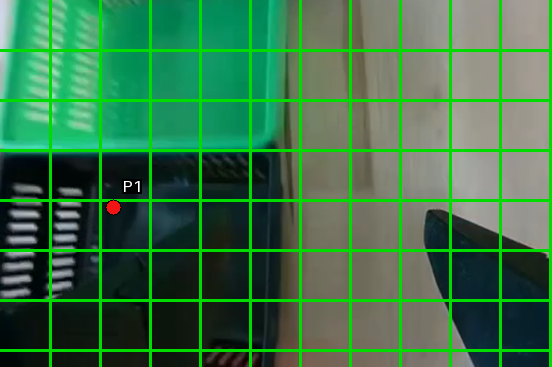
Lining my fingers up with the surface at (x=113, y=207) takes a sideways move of 132 millimeters left.
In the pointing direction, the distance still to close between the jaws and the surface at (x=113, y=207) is 135 millimeters.
